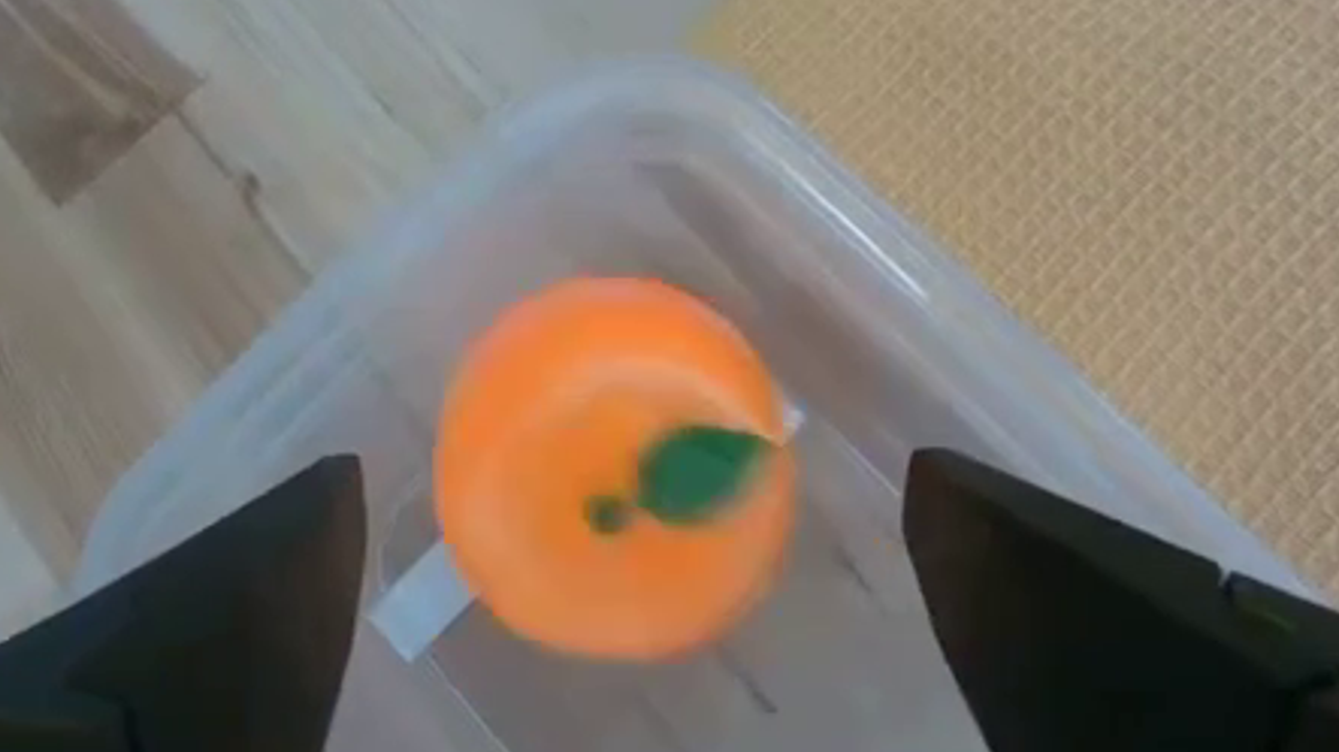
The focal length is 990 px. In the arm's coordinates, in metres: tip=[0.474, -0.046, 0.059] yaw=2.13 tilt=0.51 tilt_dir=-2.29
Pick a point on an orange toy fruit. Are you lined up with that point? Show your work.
Orange toy fruit: pixel (612, 505)
Where the gripper would land: (650, 482)
Gap right in the picture ~ -0.006 m
Gap up in the picture ~ -0.003 m
Picture right, in the arm's axes = (cos(yaw), sin(yaw)) = (cos(2.13), sin(2.13)) = (-0.531, 0.848)
Picture up, in the arm's axes = (-sin(yaw), cos(yaw)) = (-0.848, -0.531)
Move = gap right * picture right + gap up * picture up = -0.006 * (-0.531, 0.848) + (-0.003) * (-0.848, -0.531) = (0.006, -0.003) m
New position = tip + move = (0.474, -0.046) + (0.006, -0.003) = (0.480, -0.049) m
Distance to move = sqrt(0.006**2 + (-0.003)**2) = 0.007 m
Lined up (within 0.02 m)? 0.007 < 0.02, so yes
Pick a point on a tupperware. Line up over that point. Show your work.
Tupperware: pixel (572, 131)
Where the gripper would land: (650, 482)
Gap right in the picture ~ -0.010 m
Gap up in the picture ~ 0.048 m
Picture right, in the arm's axes = (cos(yaw), sin(yaw)) = (cos(2.13), sin(2.13)) = (-0.531, 0.848)
Picture up, in the arm's axes = (-sin(yaw), cos(yaw)) = (-0.848, -0.531)
Move = gap right * picture right + gap up * picture up = -0.010 * (-0.531, 0.848) + 0.048 * (-0.848, -0.531) = (-0.035, -0.034) m
New position = tip + move = (0.474, -0.046) + (-0.035, -0.034) = (0.439, -0.080) m
Distance to move = sqrt((-0.035)**2 + (-0.034)**2) = 0.049 m
Lined up before the move (within 0.02 m)? 0.049 >= 0.02, so no
